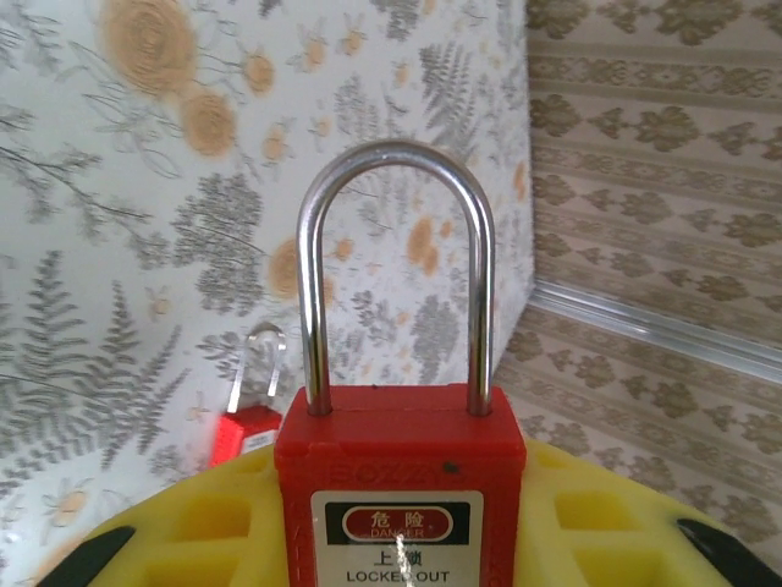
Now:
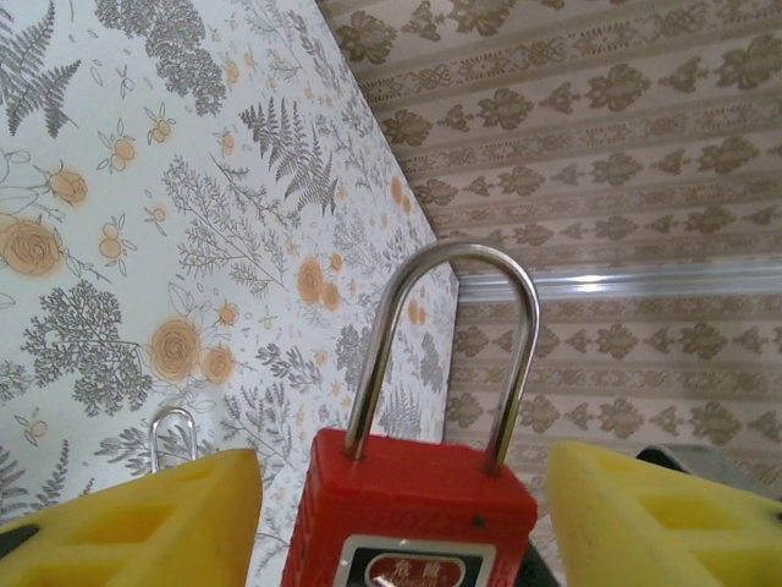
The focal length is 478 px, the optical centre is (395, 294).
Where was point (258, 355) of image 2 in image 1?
[353, 298]
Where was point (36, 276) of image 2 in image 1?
[203, 156]
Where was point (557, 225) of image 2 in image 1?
[662, 265]
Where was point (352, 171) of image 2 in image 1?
[490, 143]
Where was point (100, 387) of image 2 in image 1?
[220, 283]
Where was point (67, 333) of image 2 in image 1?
[211, 221]
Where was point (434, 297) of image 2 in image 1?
[510, 292]
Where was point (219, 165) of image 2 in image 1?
[385, 96]
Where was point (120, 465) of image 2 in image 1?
[212, 364]
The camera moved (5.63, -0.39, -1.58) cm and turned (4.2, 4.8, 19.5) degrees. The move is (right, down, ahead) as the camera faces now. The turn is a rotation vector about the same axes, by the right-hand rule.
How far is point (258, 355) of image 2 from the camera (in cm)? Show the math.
In image 1: (353, 298)
Lens distortion: small
With the camera's turn undone = (353, 298) rotated by (-4.2, -4.8, -19.5) degrees = (323, 354)
Shift in x = 323 − 258 = 65 px
Pixels from centre = 323 − 395 = -72 px
Depth = (focal length × move right − pixels from centre × move ahead) / shift = (478 × 5.63 − (-72) × (-1.58)) / 65 = (2691.14 − 113.76) / 65 = 2577.38 / 65 = 39.7 cm
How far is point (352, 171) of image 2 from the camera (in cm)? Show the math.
In image 1: (490, 143)
Lens distortion: small
With the camera's turn undone = (490, 143) rotated by (-4.2, -4.8, -19.5) degrees = (400, 166)
Shift in x = 400 − 352 = 48 px
Pixels from centre = 400 − 395 = 5 px
Depth = (focal length × move right − pixels from centre × move ahead) / shift = (478 × 5.63 − 5 × (-1.58)) / 48 = (2691.14 − (-7.9)) / 48 = 2699.04 / 48 = 56.2 cm
